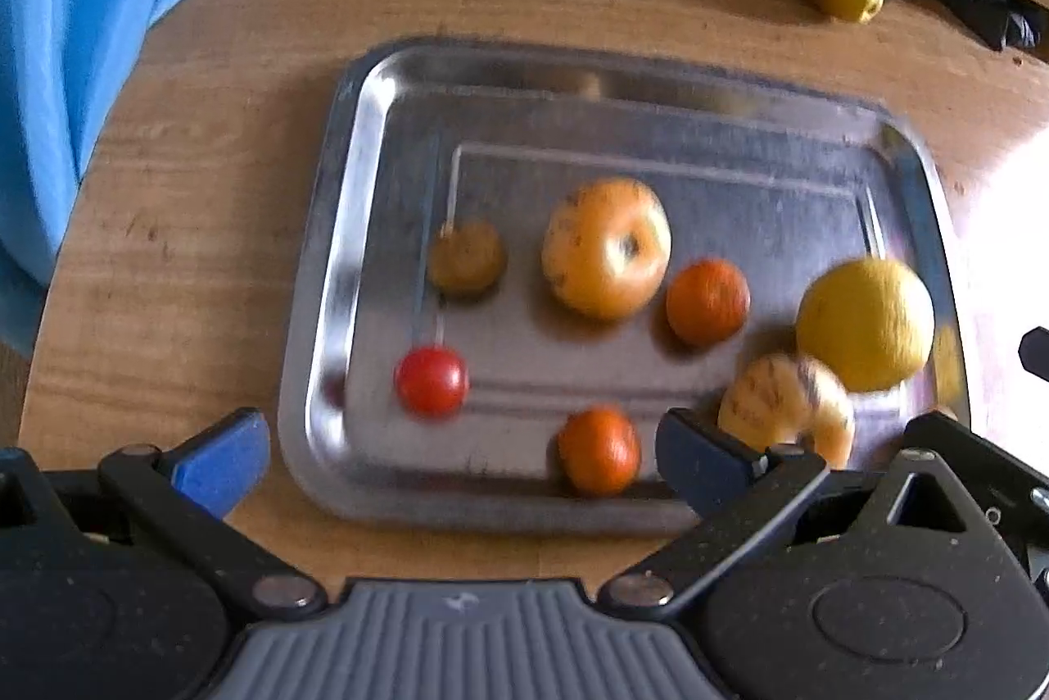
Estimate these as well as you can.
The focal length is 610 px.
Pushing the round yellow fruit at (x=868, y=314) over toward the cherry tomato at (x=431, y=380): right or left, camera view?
left

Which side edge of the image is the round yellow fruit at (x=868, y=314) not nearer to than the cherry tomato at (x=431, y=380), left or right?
left

